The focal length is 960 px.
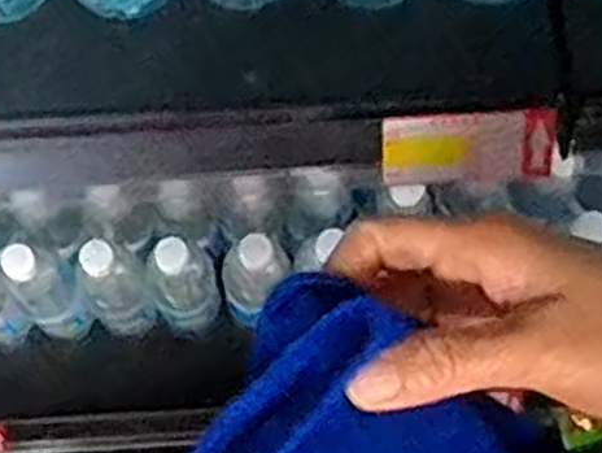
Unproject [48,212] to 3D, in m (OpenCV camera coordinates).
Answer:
(-0.234, -0.012, 0.893)

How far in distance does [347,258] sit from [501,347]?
65 millimetres

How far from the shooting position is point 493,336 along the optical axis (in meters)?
0.30

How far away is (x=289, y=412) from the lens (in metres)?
0.31

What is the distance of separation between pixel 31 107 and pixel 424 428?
56.3cm

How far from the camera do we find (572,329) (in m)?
0.30

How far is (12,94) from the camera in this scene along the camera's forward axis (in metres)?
0.78

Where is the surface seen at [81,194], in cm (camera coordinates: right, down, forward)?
(-20.4, -2.9, 89.4)

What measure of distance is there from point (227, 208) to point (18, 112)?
0.749 feet

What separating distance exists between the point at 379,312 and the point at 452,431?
4.9cm

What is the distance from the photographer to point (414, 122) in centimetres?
51.7

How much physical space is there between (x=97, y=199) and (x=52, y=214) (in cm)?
4.4

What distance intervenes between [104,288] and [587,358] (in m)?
0.68

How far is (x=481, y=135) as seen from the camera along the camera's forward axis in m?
0.52

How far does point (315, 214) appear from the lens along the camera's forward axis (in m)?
0.93

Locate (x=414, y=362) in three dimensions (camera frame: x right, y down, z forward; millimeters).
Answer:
(36, 44, 304)

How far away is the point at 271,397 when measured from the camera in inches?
12.27

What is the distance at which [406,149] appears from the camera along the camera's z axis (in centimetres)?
52.0
